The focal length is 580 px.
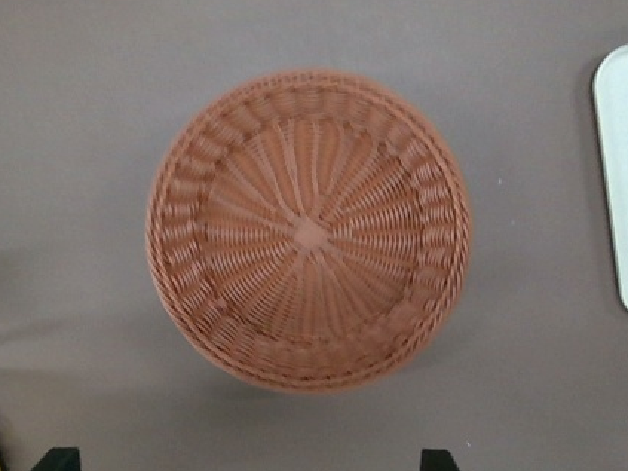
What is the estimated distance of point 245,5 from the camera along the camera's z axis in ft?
1.81

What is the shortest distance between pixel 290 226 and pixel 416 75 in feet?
0.61

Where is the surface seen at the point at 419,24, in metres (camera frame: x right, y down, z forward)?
(0.098, -0.196, 0.554)

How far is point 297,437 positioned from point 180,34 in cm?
42.0

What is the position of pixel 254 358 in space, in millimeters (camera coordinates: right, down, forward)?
(-57, 118, 545)

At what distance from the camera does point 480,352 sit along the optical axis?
588 millimetres

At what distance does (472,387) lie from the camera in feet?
1.94

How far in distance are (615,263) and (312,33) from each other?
0.37 metres

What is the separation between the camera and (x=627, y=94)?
0.56 meters

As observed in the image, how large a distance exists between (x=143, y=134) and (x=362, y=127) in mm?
213

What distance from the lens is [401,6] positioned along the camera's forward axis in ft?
1.81

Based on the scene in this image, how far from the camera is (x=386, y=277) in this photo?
0.56m

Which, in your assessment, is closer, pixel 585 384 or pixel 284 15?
pixel 284 15

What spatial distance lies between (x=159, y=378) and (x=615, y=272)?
0.48 metres

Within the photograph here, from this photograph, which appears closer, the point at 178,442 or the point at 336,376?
the point at 336,376

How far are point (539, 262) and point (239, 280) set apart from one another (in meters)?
0.30

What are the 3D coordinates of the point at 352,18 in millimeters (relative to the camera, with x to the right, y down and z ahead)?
(36, -202, 554)

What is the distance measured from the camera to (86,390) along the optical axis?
0.59m

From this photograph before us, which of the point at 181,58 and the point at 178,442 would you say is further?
the point at 178,442

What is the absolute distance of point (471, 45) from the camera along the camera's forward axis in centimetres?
55.6

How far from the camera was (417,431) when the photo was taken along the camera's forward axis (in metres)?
0.60
